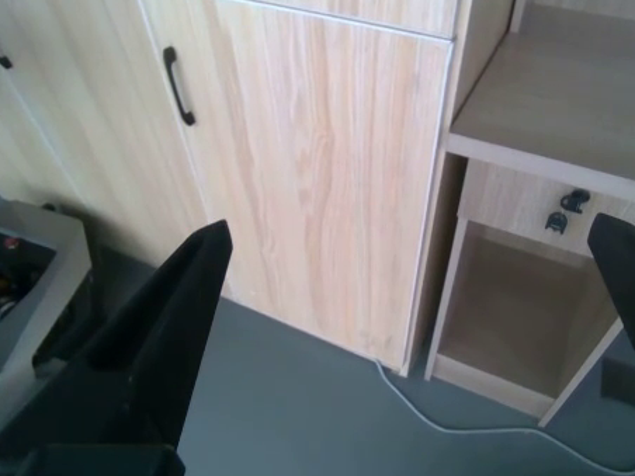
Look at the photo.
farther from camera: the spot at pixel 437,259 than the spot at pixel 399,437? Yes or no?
no

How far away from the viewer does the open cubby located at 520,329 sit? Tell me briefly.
99.3 cm.

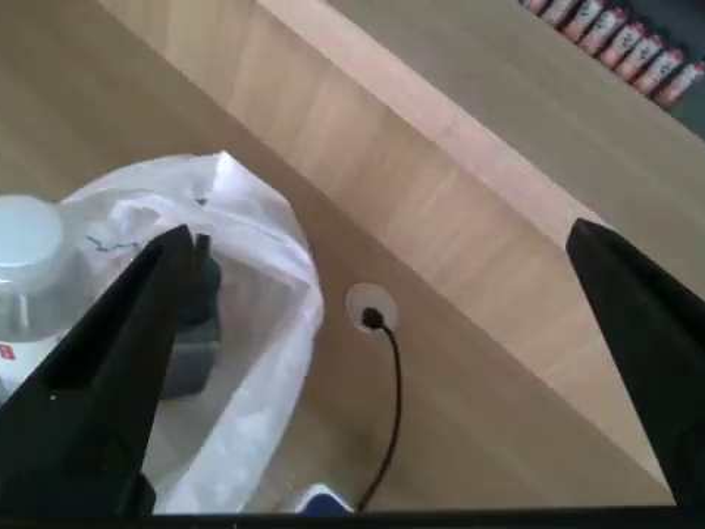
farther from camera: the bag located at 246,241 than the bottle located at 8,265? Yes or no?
yes

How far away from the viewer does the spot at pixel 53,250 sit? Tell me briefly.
20.1 cm.

